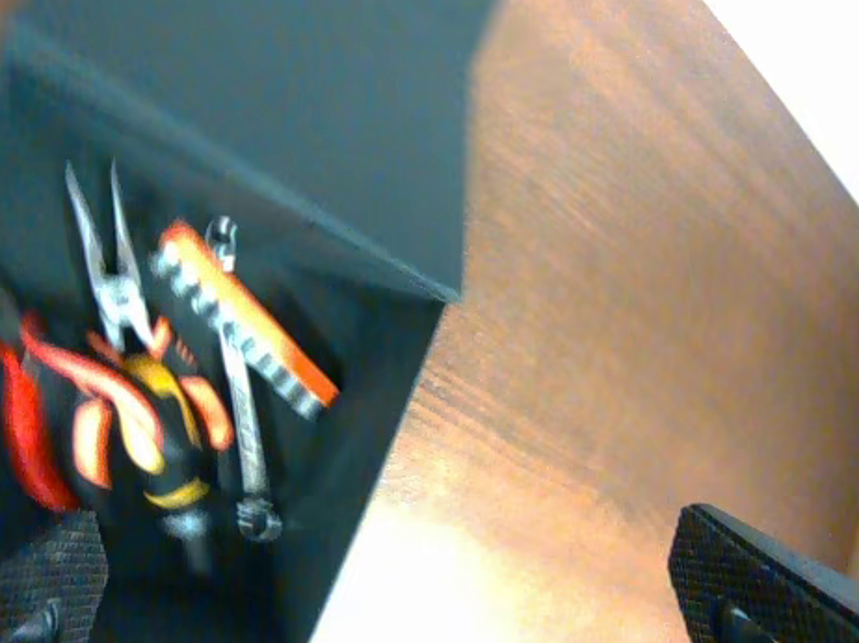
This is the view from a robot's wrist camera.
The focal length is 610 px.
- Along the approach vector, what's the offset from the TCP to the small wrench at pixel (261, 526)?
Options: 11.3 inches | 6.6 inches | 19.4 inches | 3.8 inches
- 6.6 inches
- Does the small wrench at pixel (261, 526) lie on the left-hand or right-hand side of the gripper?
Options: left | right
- left
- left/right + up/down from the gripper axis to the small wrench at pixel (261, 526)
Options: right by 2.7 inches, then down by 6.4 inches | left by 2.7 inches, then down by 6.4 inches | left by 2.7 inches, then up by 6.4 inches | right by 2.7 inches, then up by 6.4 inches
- left by 2.7 inches, then down by 6.4 inches
